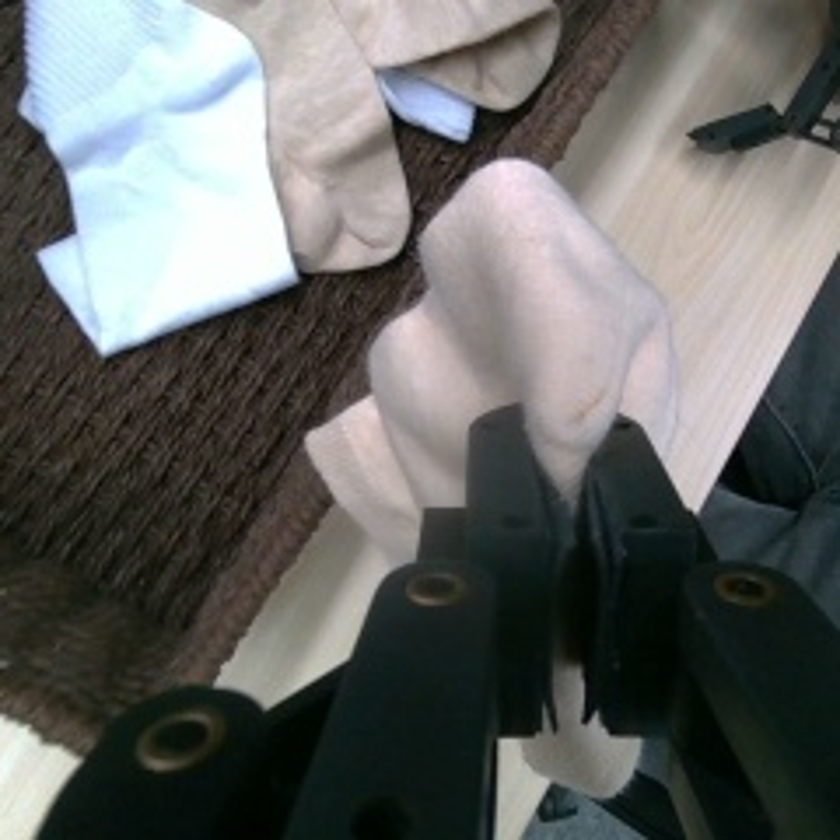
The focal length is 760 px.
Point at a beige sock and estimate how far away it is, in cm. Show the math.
Location: (334, 152)
Edges: (270, 139), (381, 95)
Size in pixels = sqrt((381 - 270)^2 + (139 - 95)^2) = 119 px
Real size ≈ 4.9 cm
Distance = focal length * real size / size in pixels = 760 * 4.9 / 119 = 31.3 cm
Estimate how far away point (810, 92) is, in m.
0.326
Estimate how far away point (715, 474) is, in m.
0.363
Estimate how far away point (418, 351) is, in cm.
14.6
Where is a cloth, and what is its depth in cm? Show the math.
Location: (145, 96)
Edges: (68, 178), (265, 145)
Size in pixels = sqrt((265 - 68)^2 + (178 - 145)^2) = 200 px
Real size ≈ 7.8 cm
Distance = focal length * real size / size in pixels = 760 * 7.8 / 200 = 29.6 cm
